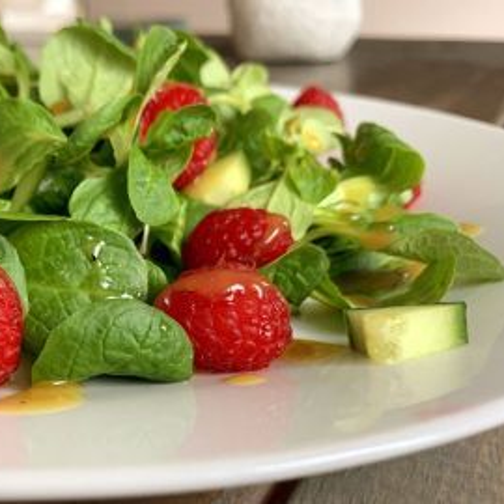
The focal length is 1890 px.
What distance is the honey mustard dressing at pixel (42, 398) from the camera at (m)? 0.267 meters
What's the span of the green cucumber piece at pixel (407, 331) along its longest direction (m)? 0.017 meters
